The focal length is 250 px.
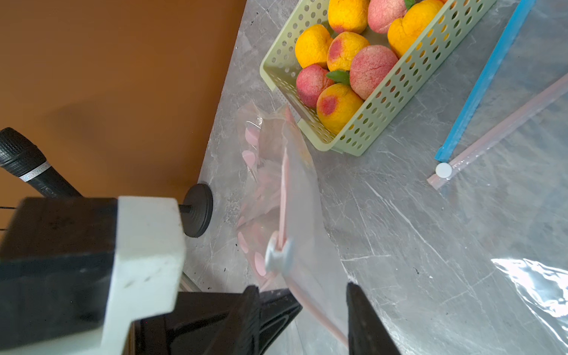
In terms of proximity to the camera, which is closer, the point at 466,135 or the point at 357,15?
the point at 466,135

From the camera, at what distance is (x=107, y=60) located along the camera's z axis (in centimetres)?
51.1

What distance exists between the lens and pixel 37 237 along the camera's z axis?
0.076 meters

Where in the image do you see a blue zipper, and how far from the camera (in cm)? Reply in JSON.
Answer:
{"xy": [496, 64], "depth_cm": 24.7}

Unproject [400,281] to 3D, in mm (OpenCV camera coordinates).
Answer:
(135, 110, 290)

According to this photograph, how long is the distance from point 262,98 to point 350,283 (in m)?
0.471

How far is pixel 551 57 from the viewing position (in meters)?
0.218

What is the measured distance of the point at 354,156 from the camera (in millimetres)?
353

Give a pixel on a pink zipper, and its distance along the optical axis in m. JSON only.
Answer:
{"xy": [558, 87], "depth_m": 0.213}

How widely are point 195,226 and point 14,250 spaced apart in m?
0.532

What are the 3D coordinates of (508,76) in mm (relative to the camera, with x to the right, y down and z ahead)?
(235, -99, 240)

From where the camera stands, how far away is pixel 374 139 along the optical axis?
1.069 feet

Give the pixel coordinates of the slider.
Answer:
[276, 254]

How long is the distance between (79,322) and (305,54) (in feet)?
1.211

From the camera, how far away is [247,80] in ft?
1.864

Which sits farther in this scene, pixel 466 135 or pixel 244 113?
pixel 244 113

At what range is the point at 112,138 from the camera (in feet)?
1.773

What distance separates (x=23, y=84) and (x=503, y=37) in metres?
0.702

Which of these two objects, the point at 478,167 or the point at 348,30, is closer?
the point at 478,167

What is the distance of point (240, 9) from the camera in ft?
2.217
